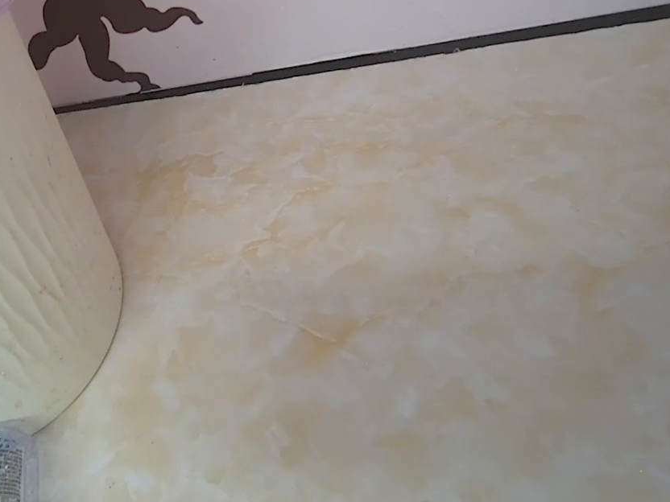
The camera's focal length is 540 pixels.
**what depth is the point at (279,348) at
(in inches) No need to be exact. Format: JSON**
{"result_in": 15}

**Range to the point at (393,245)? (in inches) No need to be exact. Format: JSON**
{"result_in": 17}

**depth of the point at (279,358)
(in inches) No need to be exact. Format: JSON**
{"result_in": 15}

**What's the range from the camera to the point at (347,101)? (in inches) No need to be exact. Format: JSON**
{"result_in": 20}

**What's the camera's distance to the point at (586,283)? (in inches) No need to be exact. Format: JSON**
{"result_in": 16}

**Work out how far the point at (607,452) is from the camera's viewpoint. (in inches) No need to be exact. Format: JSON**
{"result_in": 14}

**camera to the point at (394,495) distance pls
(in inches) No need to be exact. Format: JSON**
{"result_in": 13}

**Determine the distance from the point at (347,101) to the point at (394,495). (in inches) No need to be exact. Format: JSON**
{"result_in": 12}

